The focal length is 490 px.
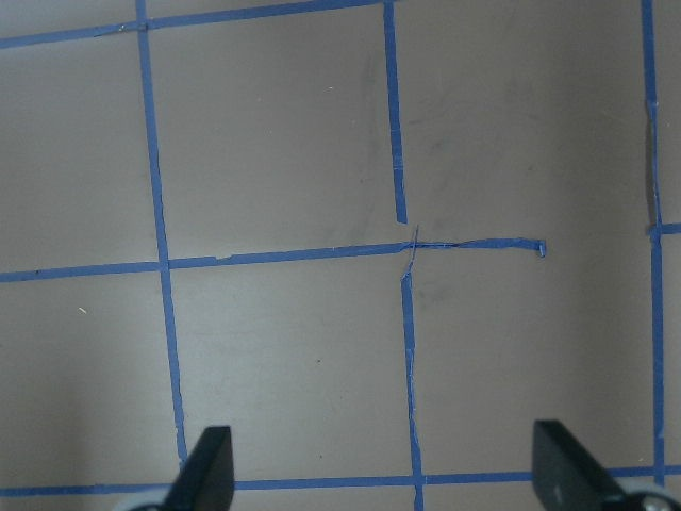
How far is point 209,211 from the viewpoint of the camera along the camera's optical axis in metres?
0.50

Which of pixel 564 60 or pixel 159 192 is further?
pixel 159 192

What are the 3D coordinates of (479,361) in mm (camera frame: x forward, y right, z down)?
(489, 136, 103)

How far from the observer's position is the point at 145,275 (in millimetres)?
510

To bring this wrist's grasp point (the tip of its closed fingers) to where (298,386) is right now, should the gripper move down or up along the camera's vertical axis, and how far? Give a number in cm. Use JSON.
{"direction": "down", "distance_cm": 7.5}

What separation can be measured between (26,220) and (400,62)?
0.42 meters

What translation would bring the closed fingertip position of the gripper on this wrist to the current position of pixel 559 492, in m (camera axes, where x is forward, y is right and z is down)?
(-0.033, 0.044, 0.003)

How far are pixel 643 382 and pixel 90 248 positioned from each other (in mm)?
570

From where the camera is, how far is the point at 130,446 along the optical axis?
527 millimetres

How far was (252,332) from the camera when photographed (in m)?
0.51

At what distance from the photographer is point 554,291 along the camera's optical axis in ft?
1.57

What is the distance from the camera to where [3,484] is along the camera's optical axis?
54.3 cm

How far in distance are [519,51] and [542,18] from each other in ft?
0.12

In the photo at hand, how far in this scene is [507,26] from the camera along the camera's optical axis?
1.510 ft

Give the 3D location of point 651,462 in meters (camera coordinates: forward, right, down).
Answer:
(0.484, 0.305, 0.202)

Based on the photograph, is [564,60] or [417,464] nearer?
[564,60]

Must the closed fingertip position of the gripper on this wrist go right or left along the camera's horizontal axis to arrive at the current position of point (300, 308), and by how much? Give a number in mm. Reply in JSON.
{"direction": "left", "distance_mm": 54}

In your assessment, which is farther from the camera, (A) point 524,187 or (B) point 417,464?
(B) point 417,464

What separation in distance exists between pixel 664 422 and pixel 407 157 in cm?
36.1

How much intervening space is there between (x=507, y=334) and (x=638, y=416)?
151 mm

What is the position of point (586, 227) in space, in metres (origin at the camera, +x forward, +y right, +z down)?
(0.470, 0.233, -0.029)

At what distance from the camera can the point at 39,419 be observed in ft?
1.75

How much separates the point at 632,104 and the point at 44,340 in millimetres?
635

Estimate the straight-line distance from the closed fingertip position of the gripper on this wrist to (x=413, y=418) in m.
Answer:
0.36

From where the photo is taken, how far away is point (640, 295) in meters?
0.47
